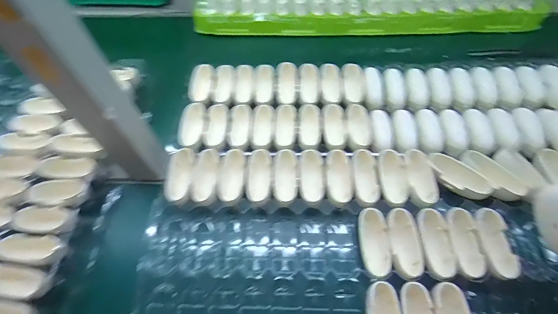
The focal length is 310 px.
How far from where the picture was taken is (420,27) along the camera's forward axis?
0.515 m

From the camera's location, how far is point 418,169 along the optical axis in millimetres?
360

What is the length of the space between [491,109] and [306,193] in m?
0.283

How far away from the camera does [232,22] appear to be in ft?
1.745

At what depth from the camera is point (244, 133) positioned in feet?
1.313

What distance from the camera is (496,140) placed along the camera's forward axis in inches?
15.30

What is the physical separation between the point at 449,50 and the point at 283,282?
1.555ft

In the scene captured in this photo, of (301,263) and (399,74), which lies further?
(399,74)

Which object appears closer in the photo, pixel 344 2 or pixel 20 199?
pixel 20 199

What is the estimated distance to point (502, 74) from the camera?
17.51 inches

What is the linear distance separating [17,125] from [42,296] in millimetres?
242

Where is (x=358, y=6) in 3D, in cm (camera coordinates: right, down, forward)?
(13.6, -25.7, 53.0)

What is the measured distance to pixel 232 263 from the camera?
0.338 metres

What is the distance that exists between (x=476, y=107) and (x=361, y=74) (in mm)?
162

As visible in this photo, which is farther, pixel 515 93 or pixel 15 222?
pixel 515 93

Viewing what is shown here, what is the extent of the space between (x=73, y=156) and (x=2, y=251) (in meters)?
0.123

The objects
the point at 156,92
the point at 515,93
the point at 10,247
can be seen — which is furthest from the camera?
the point at 156,92

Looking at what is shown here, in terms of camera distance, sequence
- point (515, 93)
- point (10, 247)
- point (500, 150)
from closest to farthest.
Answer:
1. point (10, 247)
2. point (500, 150)
3. point (515, 93)

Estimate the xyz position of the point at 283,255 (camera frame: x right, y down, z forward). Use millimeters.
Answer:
(4, 108, 339)

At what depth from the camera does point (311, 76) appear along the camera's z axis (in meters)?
0.449

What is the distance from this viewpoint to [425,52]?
54.8 centimetres

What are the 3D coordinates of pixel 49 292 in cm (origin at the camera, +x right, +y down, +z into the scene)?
(-23.2, 13.7, 31.3)

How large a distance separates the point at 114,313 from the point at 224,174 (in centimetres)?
19.0
